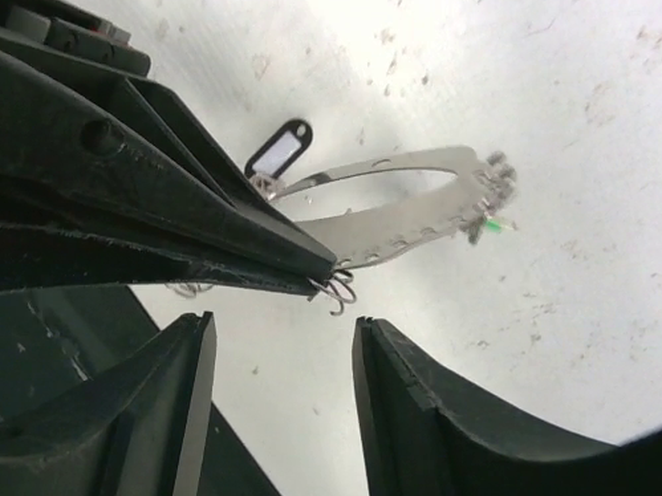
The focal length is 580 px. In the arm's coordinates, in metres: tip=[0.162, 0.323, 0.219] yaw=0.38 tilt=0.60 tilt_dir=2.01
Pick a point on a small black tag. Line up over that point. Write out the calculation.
Small black tag: at (279, 147)
Where the gripper would land: (301, 188)
Error right in the picture ≈ -0.014 m
Error up in the picture ≈ 0.024 m
Picture right, in the arm's axes = (cos(yaw), sin(yaw)) = (cos(0.38), sin(0.38)) = (0.929, 0.371)
Picture up, in the arm's axes = (-sin(yaw), cos(yaw)) = (-0.371, 0.929)
Move = error right × picture right + error up × picture up = -0.014 × (0.929, 0.371) + 0.024 × (-0.371, 0.929) = (-0.022, 0.017) m
Target = tip + move = (0.162, 0.323) + (-0.022, 0.017) = (0.140, 0.340) m
Length of the move = √((-0.022)² + 0.017²) = 0.028 m
Lined up to begin with (within 0.02 m)? 0.028 ≥ 0.02, so no
